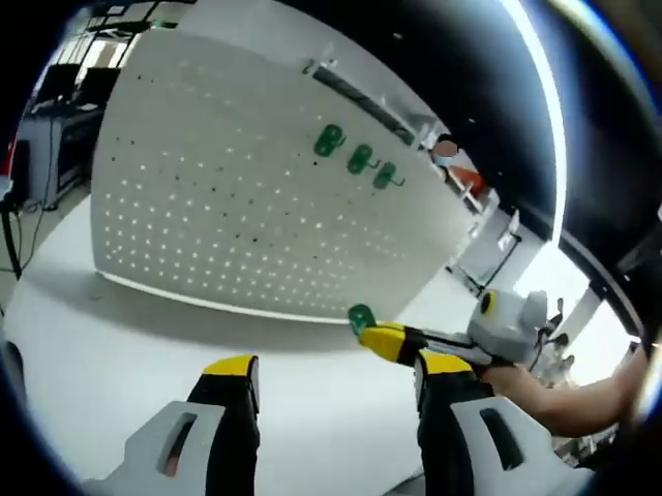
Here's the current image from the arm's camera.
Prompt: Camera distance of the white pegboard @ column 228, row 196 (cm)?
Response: It's 24.3 centimetres away.

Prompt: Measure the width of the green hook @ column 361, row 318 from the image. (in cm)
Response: 2.5 centimetres, roughly.

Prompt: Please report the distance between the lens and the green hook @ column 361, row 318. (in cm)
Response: Somewhere near 20.3 centimetres.

